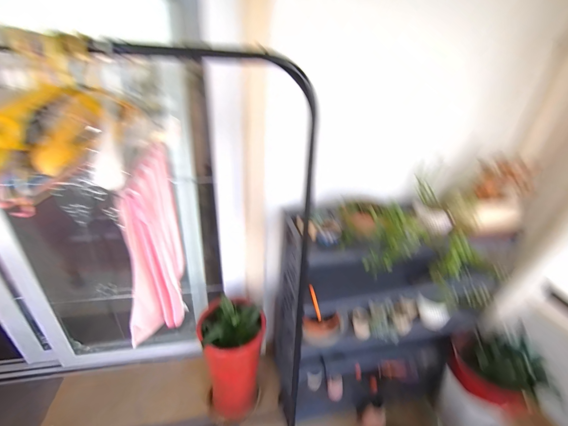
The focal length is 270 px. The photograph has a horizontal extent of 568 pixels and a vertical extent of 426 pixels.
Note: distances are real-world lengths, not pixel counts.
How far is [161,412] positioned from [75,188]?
111.9 centimetres

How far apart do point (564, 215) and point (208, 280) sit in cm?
150.3

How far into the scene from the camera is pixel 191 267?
130.4cm

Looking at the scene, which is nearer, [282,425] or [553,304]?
[282,425]

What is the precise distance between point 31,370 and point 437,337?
200.5 centimetres

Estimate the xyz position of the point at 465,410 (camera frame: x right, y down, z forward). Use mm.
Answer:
(745, 810, 1117)

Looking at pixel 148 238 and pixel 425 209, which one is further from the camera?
pixel 425 209

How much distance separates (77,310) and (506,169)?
229.2cm

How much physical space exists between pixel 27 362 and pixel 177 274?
1.299 m

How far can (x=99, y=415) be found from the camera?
1294mm

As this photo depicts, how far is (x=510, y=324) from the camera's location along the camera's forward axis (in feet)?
3.699

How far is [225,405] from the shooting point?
3.874 ft

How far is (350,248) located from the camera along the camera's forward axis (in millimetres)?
930

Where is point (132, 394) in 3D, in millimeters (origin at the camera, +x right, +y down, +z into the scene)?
(-762, 908, 1364)

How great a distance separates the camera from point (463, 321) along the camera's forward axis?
1.214m

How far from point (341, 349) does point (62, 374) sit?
1.390 m

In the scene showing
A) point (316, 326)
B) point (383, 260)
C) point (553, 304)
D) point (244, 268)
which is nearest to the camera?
point (383, 260)

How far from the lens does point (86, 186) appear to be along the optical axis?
101.8cm

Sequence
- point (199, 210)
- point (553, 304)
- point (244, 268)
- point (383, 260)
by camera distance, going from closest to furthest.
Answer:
point (383, 260), point (199, 210), point (244, 268), point (553, 304)

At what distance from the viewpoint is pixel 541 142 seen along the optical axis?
3.628ft

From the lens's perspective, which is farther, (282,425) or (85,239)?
(85,239)

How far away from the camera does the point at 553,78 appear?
104.0 cm

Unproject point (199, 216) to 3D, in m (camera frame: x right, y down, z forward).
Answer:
(-0.371, 0.017, 1.198)
